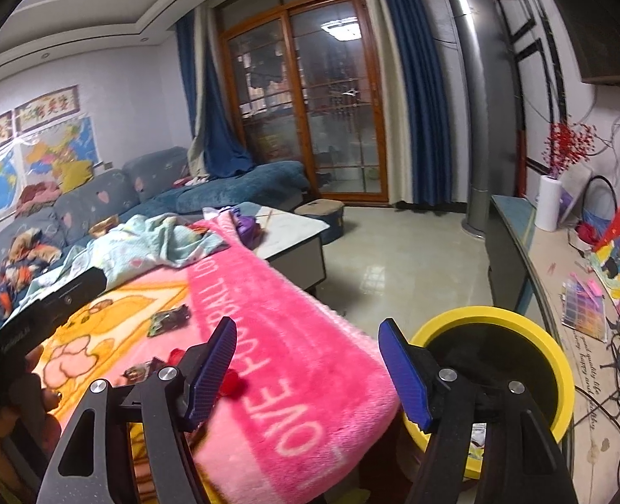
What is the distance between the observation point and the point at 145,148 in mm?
2614

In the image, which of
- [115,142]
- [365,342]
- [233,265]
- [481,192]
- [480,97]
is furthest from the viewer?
[115,142]

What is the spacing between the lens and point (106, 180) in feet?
6.592

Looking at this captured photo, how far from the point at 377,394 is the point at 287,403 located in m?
0.091

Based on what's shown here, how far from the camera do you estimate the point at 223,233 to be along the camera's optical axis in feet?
2.258

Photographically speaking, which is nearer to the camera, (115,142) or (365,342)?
(365,342)

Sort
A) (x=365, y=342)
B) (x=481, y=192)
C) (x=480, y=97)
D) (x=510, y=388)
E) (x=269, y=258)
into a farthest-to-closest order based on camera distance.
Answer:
(x=481, y=192)
(x=480, y=97)
(x=269, y=258)
(x=365, y=342)
(x=510, y=388)

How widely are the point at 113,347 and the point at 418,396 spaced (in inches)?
17.80

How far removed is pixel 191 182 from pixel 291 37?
1813 mm

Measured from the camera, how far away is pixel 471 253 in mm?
1377

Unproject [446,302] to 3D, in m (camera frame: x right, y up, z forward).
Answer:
(0.643, -0.236, 1.076)

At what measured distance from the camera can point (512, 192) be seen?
1350mm

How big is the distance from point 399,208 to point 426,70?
122.8 cm

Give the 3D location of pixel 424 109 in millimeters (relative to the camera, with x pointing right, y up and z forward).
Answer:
(829, 1040, 1524)

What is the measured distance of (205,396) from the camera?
2.85 inches

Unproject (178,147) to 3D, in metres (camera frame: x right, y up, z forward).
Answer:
(-1.704, 1.371, 2.845)

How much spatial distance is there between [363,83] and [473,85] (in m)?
1.094

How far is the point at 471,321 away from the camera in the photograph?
336 mm

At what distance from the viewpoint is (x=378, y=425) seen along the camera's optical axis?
203mm

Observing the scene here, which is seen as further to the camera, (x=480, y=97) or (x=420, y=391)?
(x=480, y=97)

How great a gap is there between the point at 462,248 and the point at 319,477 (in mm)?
1621

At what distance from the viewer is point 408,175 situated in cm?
186.3
